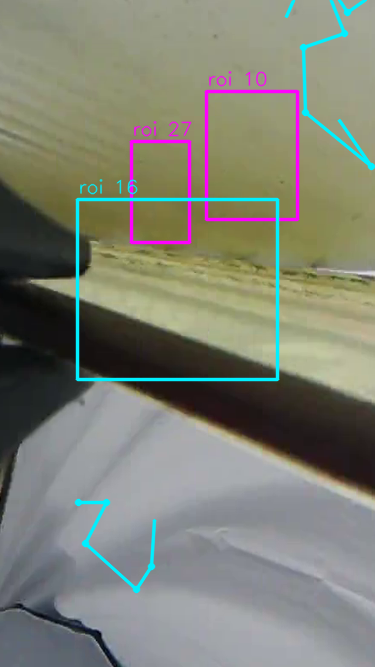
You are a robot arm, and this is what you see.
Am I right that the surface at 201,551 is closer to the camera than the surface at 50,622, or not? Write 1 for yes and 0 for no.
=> 1
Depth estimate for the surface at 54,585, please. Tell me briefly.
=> It's roughly 228 centimetres from the lens.
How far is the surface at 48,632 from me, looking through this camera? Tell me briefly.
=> About 212 centimetres from the camera.
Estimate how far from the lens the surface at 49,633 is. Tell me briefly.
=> Its depth is about 212 centimetres.
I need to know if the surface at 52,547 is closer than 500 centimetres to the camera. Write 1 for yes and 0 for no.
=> 1
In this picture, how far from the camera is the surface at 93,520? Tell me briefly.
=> The depth is 217 centimetres.
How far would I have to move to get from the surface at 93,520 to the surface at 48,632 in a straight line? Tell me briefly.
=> Close to 30 centimetres.
